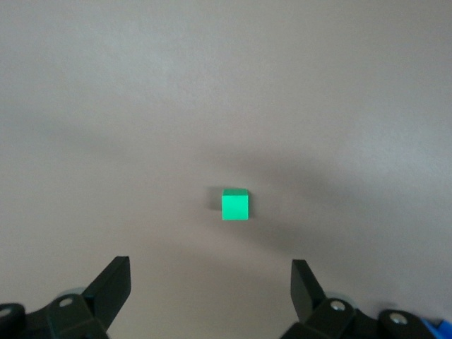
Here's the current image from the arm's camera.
Operator: What movement along the gripper's own three axes takes its tips to the green cube, in centimetres? Round it.
Robot: right: 2 cm, up: 1 cm, forward: 20 cm
